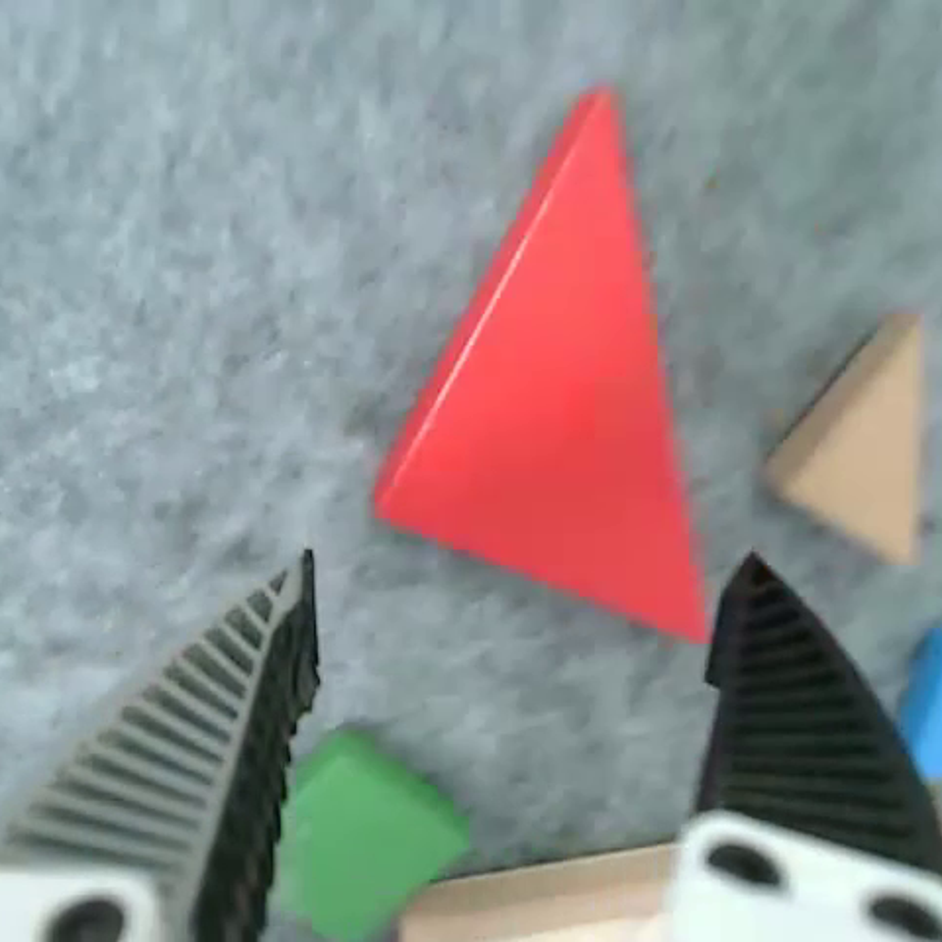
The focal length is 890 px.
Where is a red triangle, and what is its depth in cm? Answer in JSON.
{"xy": [554, 393], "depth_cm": 15.2}
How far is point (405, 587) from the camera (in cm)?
16.1
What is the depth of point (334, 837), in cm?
17.5
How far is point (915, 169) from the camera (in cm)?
14.6
